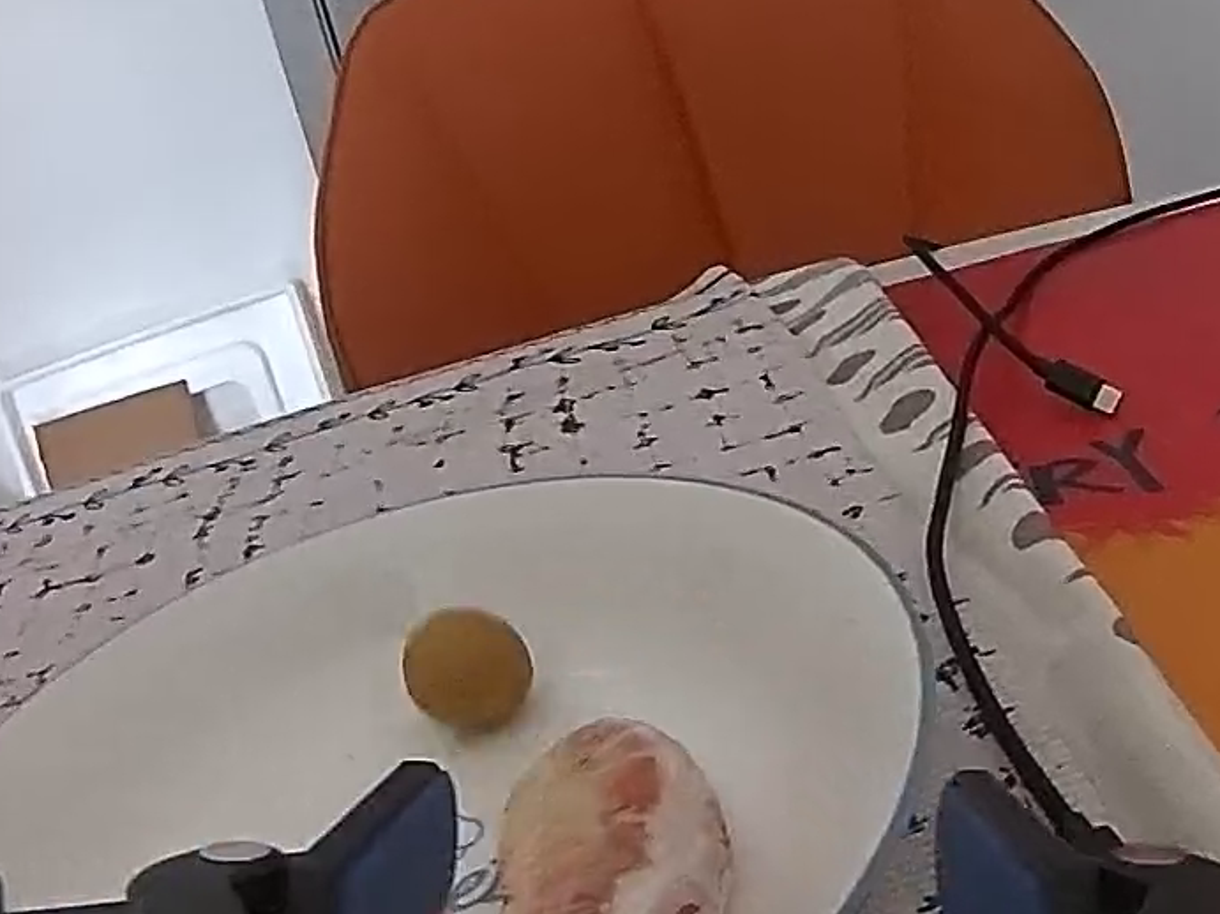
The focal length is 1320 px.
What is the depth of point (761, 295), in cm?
52.3
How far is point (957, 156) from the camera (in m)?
0.76
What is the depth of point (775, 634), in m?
0.25
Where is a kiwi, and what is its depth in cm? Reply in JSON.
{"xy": [470, 669], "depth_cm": 26.9}
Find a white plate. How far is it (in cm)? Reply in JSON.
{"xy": [735, 621], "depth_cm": 26.4}
